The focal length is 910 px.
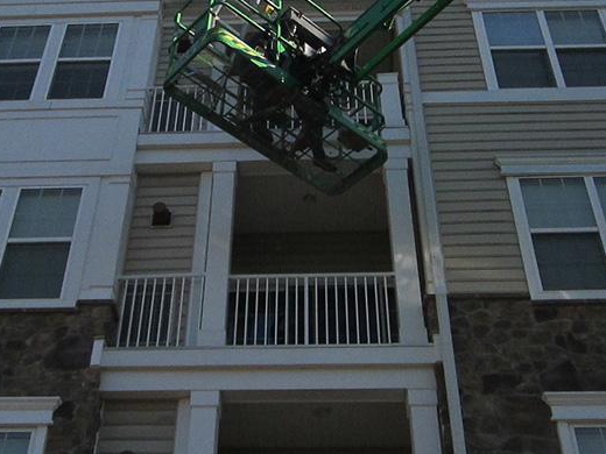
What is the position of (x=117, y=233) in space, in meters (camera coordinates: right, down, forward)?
(-2.27, 0.08, 10.97)

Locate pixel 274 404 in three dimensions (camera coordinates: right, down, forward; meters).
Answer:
(-0.32, 1.98, 10.12)

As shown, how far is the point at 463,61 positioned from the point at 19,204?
6362 mm

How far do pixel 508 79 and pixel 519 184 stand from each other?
2042 mm

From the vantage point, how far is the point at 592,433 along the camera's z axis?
9153mm

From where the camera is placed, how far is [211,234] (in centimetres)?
1132

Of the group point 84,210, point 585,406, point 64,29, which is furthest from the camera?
point 64,29

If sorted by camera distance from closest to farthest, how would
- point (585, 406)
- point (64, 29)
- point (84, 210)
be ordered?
point (585, 406) → point (84, 210) → point (64, 29)

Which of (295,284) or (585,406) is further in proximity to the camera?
(295,284)

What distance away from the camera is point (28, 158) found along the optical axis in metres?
11.8

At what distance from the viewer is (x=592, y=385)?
947 centimetres

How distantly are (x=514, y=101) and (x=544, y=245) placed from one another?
2.40 metres

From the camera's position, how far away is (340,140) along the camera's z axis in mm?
10704

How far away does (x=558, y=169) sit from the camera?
11358mm

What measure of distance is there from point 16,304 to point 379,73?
6.29m

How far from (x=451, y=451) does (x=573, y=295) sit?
239 cm

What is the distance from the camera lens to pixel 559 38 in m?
13.1

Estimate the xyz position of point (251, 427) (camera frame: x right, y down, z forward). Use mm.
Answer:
(-617, 2384, 10743)

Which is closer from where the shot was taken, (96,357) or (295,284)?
(96,357)

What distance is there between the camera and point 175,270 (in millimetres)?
11142

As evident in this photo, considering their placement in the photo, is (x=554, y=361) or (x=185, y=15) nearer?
(x=554, y=361)

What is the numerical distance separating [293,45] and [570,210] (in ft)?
12.7

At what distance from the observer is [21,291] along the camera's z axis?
1061cm
